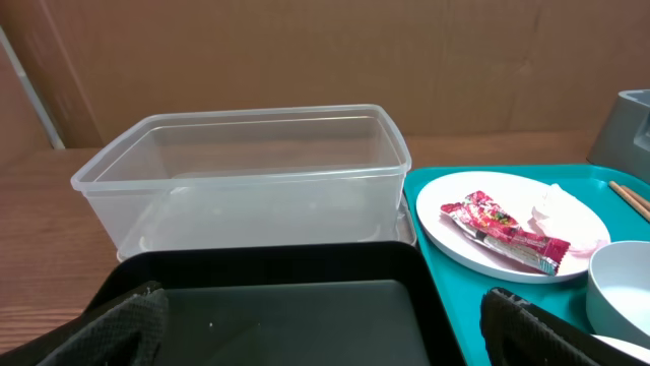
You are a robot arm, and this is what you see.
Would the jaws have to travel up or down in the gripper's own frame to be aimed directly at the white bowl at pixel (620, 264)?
In the end effector's frame, the vertical direction toward the white bowl at pixel (620, 264) is down.
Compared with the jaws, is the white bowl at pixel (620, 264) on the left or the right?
That's right.
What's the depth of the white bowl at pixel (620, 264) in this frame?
The camera is 27.7 cm from the white bowl at pixel (620, 264).
